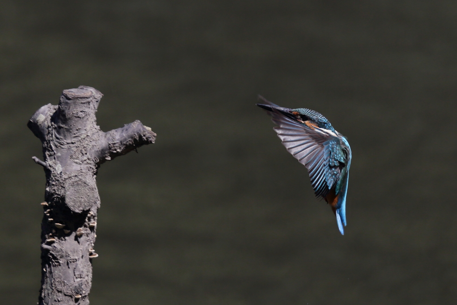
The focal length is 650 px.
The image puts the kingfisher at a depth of 561 mm.
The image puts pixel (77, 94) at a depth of 506 mm.
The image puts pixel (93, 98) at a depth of 517 mm.
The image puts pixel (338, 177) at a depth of 573 mm.
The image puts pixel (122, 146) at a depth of 512 mm.
